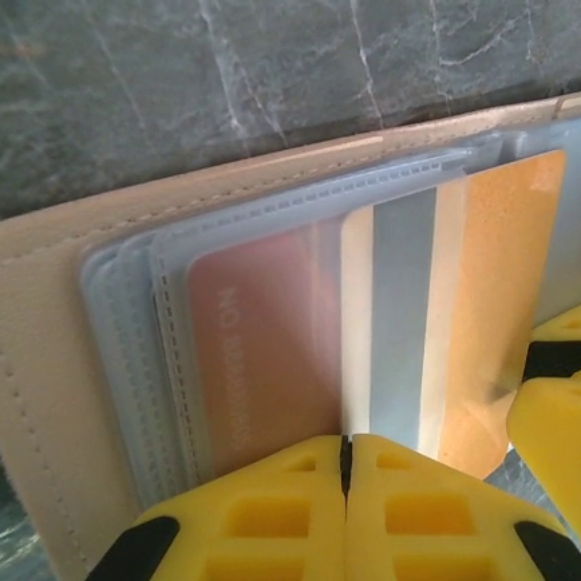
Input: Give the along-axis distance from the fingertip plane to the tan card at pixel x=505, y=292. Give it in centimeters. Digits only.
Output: 2.7
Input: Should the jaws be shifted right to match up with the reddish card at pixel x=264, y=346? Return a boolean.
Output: false
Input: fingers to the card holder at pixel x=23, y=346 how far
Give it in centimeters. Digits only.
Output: 5.7
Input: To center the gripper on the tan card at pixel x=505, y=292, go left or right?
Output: right
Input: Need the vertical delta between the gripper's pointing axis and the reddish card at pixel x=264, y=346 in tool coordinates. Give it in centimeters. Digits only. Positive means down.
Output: -2.8
